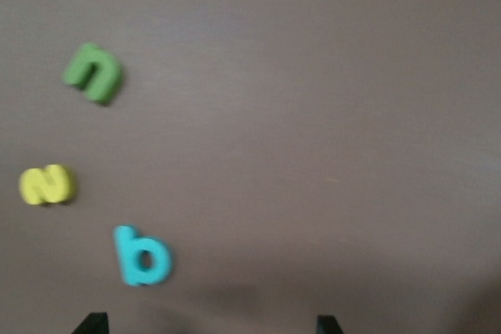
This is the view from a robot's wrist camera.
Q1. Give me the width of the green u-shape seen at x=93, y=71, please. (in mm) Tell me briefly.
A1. The green u-shape seen at x=93, y=71 is approximately 27 millimeters in width.

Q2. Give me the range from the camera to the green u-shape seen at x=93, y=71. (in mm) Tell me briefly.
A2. From the lens, the green u-shape seen at x=93, y=71 is about 189 millimeters away.

